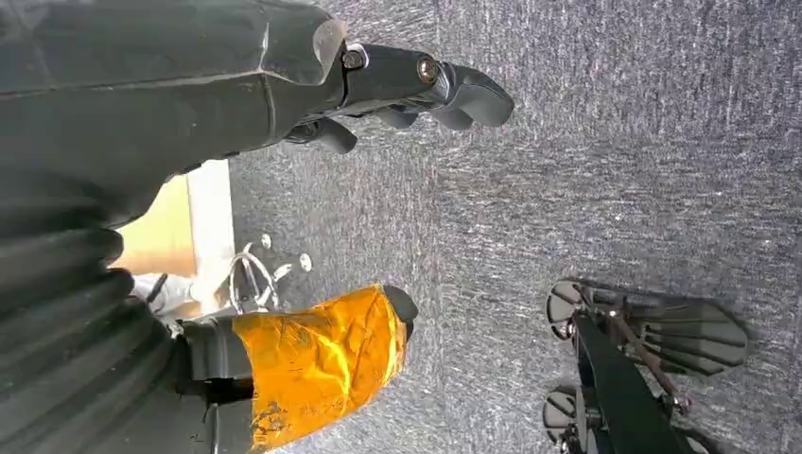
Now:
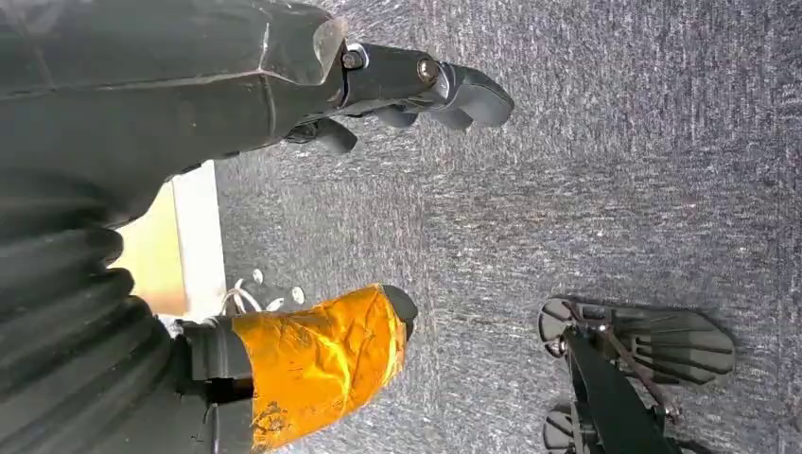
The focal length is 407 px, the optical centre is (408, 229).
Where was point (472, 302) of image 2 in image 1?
[480, 279]
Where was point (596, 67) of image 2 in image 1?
[629, 41]
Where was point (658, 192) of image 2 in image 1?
[684, 178]
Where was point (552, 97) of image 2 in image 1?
[579, 72]
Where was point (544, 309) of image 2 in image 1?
[553, 291]
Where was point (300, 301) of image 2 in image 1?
[307, 268]
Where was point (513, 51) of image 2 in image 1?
[541, 20]
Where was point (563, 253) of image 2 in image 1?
[577, 235]
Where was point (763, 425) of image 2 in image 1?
[768, 419]
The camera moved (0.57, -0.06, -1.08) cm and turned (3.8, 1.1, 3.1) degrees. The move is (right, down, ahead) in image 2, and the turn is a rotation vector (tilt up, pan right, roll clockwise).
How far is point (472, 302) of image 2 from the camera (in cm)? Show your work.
In image 1: (480, 279)
Lens distortion: small
With the camera's turn undone = (480, 279) rotated by (-3.8, -1.1, -3.1) degrees = (476, 303)
Disparity in x = 476 - 472 = 4 px, too small to triangulate
Estimated depth ~ 72.0 cm
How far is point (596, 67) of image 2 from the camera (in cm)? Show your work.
In image 1: (629, 41)
Lens distortion: small
With the camera's turn undone = (629, 41) rotated by (-3.8, -1.1, -3.1) degrees = (604, 64)
Disparity in x = 604 - 596 = 8 px, too small to triangulate
Estimated depth ~ 53.6 cm
